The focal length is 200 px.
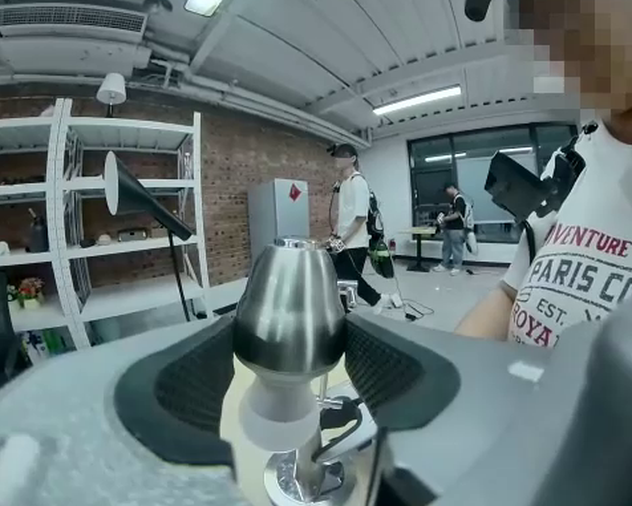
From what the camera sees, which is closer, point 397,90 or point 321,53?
point 321,53

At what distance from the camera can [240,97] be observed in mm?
1651

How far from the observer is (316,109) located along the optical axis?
8.280 ft

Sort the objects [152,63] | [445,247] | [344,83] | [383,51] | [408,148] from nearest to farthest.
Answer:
1. [152,63]
2. [383,51]
3. [344,83]
4. [445,247]
5. [408,148]

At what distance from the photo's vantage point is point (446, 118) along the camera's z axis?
2.897 metres

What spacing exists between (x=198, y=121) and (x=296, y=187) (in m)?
1.188

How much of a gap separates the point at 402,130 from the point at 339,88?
6.158 ft

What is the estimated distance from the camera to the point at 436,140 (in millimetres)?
3449

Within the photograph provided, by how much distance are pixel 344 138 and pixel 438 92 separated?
1845 millimetres

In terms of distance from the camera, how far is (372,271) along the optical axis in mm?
3609

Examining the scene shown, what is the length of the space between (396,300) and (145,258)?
8.668ft

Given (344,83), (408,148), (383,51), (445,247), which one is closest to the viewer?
(383,51)

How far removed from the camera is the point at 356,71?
71.42 inches

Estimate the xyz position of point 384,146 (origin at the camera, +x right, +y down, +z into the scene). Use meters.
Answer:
(1.537, -2.231, 3.897)

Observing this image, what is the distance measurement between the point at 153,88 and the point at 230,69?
34.69 inches

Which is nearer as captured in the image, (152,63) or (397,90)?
(152,63)

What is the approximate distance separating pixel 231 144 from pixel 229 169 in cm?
32.2

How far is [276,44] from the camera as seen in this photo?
1.275 metres

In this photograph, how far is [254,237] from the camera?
223.2 centimetres

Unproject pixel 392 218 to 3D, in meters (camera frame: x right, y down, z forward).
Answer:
(1.656, -0.711, 4.217)

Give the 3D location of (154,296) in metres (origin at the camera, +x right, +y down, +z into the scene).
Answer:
(-1.121, 0.353, 1.152)

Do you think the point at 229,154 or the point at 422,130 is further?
the point at 422,130

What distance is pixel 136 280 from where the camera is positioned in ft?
4.489
